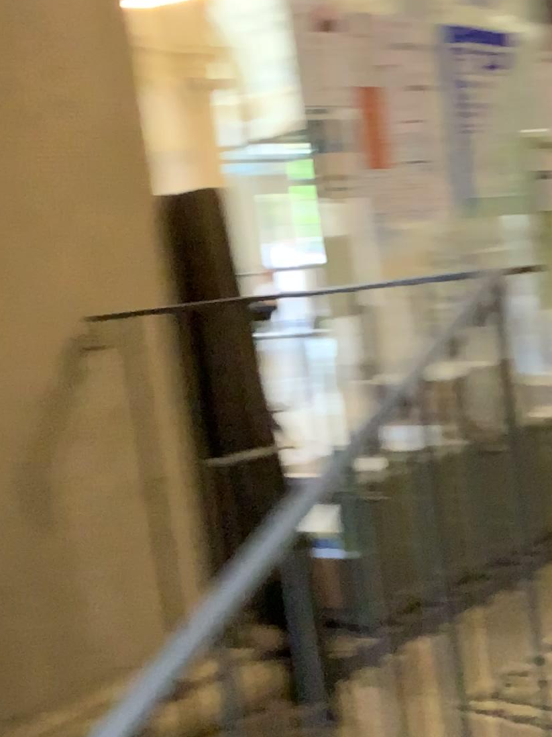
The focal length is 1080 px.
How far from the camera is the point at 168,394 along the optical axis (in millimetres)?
2227

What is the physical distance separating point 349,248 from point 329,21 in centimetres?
63

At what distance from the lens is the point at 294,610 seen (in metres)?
1.51

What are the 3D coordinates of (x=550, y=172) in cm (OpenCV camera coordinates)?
(99, -70, 386)

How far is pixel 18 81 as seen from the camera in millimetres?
1985

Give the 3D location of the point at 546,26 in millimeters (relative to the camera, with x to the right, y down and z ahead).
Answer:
(970, -1224, 3885)

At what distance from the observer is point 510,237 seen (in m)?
3.66

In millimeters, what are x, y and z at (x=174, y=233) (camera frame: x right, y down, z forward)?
(-230, -305, 2445)

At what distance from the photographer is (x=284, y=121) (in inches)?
112

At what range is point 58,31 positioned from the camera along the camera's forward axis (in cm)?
206

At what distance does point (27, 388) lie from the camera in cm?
197

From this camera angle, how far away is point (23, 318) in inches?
77.5

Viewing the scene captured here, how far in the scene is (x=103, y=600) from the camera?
208 cm

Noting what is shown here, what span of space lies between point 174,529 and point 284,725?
487 mm

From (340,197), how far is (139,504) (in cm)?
121
